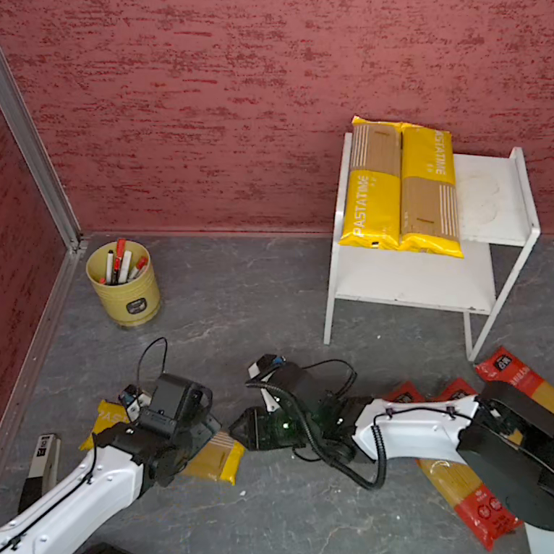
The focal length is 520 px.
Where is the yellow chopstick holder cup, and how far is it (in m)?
(122, 274), 1.021 m
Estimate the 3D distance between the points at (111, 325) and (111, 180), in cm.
32.6
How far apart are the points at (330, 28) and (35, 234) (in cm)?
73.3
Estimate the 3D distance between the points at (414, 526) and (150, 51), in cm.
91.1
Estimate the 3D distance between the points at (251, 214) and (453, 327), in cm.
51.9
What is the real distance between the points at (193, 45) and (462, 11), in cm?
45.7
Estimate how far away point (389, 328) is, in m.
1.08
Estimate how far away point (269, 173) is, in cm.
111.7
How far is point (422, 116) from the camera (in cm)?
101.2
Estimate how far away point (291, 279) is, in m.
1.15
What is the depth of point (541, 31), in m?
0.89
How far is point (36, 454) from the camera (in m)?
0.86
